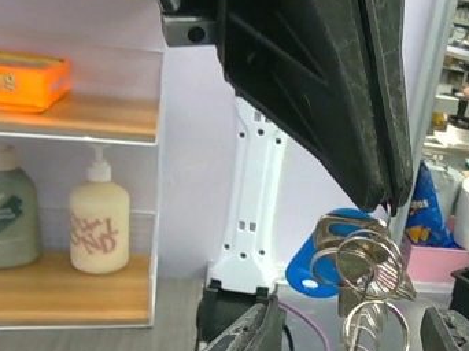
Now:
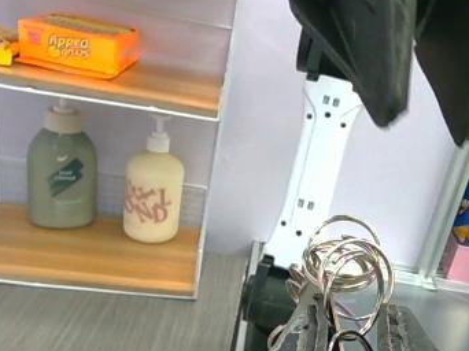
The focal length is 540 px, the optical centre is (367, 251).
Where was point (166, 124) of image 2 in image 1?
[105, 152]
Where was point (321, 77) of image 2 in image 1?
hidden
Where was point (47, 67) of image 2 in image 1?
out of view
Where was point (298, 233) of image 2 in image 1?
[242, 255]
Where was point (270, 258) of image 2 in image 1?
[217, 282]
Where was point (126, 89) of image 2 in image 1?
[59, 121]
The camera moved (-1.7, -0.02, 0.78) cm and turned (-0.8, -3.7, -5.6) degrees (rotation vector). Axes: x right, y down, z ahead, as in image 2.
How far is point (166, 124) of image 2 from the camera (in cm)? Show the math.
In image 1: (105, 152)
Lens distortion: small
Without the rotation = (105, 152) rotated by (0.8, 3.7, 5.6) degrees = (157, 124)
Parallax in x = 157 − 166 = -9 px, too small to triangulate
Estimated depth ≈ 77.1 cm
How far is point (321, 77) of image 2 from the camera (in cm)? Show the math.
In image 1: hidden, so can't triangulate
Estimated depth ≈ 51.2 cm
